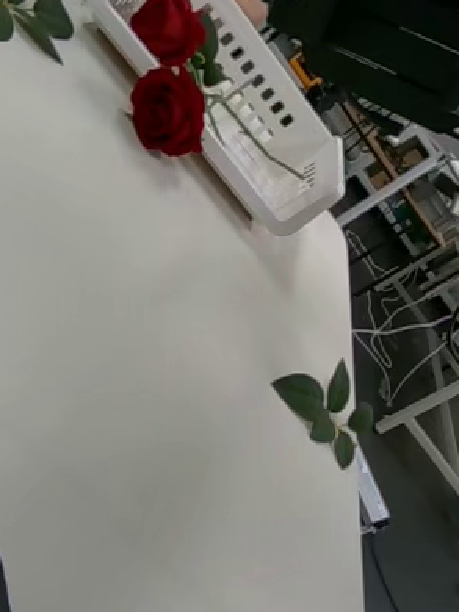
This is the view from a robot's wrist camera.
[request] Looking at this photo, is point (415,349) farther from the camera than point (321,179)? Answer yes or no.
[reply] yes
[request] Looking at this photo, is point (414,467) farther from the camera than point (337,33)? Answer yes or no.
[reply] yes
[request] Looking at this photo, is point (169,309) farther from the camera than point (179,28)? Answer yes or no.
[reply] no
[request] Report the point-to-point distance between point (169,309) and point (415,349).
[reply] 3608 millimeters
